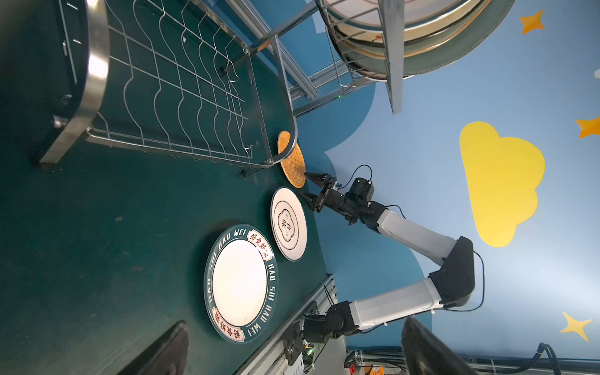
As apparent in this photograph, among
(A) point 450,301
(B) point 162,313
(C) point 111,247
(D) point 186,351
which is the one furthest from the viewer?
(A) point 450,301

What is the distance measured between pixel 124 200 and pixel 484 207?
0.874 m

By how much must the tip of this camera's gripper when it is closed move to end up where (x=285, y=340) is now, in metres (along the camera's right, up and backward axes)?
(-0.022, -0.236, -0.393)

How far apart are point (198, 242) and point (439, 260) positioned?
50.0 cm

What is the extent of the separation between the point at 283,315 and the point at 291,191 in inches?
12.33

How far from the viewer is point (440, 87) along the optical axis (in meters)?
0.662

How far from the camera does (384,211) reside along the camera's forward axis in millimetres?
569

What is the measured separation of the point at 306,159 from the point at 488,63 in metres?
0.615

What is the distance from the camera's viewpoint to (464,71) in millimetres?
635

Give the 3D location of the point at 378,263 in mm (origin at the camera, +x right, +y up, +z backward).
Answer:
(305, -197, -776)

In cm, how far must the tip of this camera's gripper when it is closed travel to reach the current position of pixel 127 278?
25.5

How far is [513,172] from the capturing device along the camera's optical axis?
60.5 cm

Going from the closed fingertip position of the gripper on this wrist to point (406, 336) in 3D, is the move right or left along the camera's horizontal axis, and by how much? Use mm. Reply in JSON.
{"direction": "right", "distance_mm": 47}

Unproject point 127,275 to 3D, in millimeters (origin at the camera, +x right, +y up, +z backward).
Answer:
(-201, -75, -250)

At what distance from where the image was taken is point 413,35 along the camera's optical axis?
20.9 centimetres

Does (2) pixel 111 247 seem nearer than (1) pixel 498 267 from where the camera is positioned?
Yes

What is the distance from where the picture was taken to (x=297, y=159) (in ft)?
2.360

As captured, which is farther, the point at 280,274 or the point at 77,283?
the point at 280,274

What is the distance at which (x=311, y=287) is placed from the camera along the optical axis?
2.191 feet

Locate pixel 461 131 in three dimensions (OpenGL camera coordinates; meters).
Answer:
(0.511, 0.219, -0.649)

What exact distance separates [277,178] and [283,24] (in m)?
0.328

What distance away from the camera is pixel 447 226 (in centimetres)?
68.1

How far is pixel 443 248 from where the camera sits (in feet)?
1.533

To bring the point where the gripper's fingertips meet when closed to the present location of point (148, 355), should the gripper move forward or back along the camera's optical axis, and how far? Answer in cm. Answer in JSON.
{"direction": "back", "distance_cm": 2.3}

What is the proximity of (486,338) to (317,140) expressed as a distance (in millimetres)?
833

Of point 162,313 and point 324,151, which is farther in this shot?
point 324,151

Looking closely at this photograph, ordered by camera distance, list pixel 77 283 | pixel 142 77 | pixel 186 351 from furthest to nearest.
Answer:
pixel 142 77, pixel 77 283, pixel 186 351
